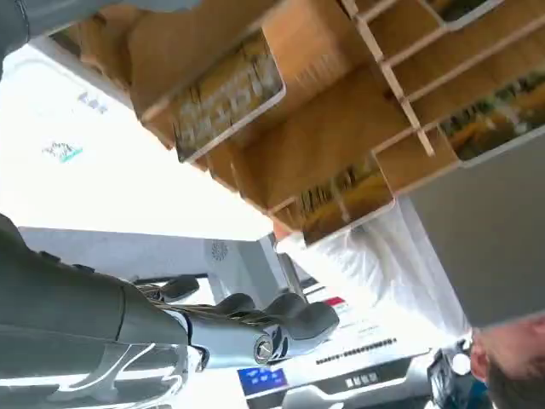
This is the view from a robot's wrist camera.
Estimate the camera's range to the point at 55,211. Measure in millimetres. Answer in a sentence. It's 354mm away.
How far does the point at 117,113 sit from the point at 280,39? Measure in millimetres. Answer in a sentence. They're about 129mm apart.
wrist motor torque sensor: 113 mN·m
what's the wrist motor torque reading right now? the wrist motor torque reads 113 mN·m.
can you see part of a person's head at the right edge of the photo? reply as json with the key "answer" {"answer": "yes"}
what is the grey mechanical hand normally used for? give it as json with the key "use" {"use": "gripping and handling objects"}
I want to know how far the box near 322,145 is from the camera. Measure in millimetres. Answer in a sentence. The box near 322,145 sits about 241mm away.
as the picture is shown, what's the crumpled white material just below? the brown divided compartments
